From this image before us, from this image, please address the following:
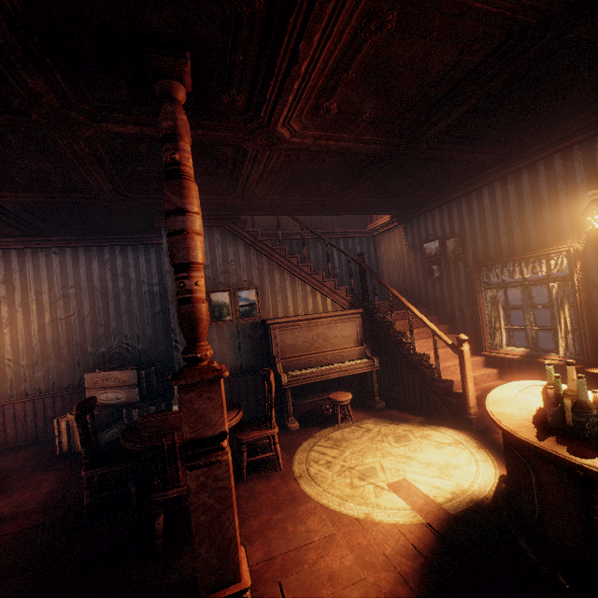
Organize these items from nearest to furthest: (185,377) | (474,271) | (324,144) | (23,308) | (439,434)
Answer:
(185,377) → (324,144) → (439,434) → (474,271) → (23,308)

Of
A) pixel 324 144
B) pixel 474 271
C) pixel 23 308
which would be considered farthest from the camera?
pixel 23 308

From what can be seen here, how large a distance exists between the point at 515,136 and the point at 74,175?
5.67 metres

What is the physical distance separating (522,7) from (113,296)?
7216mm

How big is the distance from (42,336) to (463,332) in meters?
8.30

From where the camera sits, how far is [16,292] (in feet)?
19.0

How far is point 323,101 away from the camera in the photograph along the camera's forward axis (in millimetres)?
2844

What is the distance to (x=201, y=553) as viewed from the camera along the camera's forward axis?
6.49 feet

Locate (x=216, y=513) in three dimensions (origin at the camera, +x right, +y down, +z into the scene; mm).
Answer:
(-559, 1450, 2021)

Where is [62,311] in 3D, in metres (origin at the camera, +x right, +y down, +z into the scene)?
(-4.77, 0.25, 6.02)

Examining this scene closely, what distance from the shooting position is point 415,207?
21.9ft

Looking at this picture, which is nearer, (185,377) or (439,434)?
(185,377)

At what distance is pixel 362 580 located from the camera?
86.0 inches

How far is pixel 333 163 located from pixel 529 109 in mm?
2272

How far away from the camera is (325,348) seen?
580cm

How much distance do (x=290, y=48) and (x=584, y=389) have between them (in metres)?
3.12

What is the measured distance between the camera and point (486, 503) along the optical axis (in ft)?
9.27

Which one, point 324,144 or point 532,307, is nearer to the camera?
point 324,144

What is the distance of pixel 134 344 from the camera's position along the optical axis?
6.40m

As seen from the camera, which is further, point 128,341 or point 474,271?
point 128,341

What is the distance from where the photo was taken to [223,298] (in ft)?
18.9

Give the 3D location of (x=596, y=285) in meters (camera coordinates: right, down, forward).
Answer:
(3.85, -0.18, 3.87)

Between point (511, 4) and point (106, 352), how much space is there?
7.57 meters
